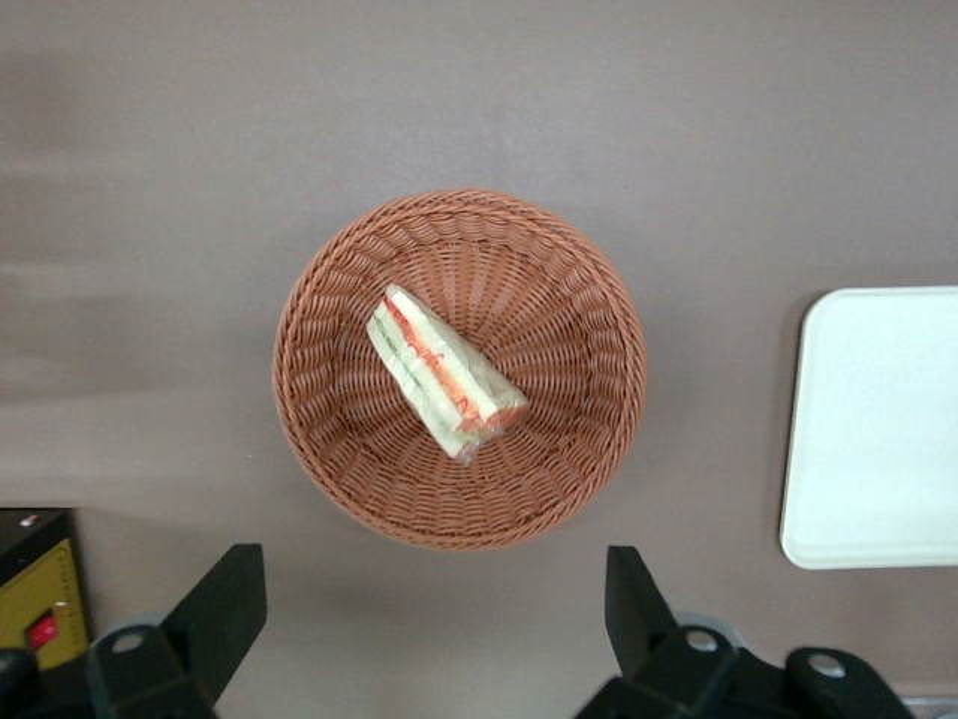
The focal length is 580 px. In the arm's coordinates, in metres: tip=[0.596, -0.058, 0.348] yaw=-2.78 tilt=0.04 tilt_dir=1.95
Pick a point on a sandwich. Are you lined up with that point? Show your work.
Sandwich: at (443, 372)
Spot straight below the gripper: (462, 371)
Gap right in the picture ≈ -0.013 m
Gap up in the picture ≈ -0.001 m
Picture right, in the arm's axes = (cos(yaw), sin(yaw)) = (cos(-2.78), sin(-2.78)) = (-0.935, -0.354)
Picture up, in the arm's axes = (-sin(yaw), cos(yaw)) = (0.354, -0.935)
Move = gap right · picture right + gap up · picture up = -0.013 · (-0.935, -0.354) + (-0.001) · (0.354, -0.935) = (0.012, 0.006) m
Goal = tip + move = (0.596, -0.058) + (0.012, 0.006) = (0.608, -0.052) m
Length of the move = √(0.012² + 0.006²) = 0.013 m
Lined up (within 0.02 m)? 0.013 < 0.02, so yes
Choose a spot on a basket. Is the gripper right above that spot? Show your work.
Basket: at (583, 451)
Spot straight below the gripper: (462, 371)
Gap right in the picture ≈ 0.098 m
Gap up in the picture ≈ -0.086 m
Picture right, in the arm's axes = (cos(yaw), sin(yaw)) = (cos(-2.78), sin(-2.78)) = (-0.935, -0.354)
Picture up, in the arm's axes = (-sin(yaw), cos(yaw)) = (0.354, -0.935)
Move = gap right · picture right + gap up · picture up = 0.098 · (-0.935, -0.354) + (-0.086) · (0.354, -0.935) = (-0.122, 0.046) m
Goal = tip + move = (0.596, -0.058) + (-0.122, 0.046) = (0.474, -0.012) m
Length of the move = √((-0.122)² + 0.046²) = 0.130 m
Lined up (within 0.02 m)? 0.130 ≥ 0.02, so no
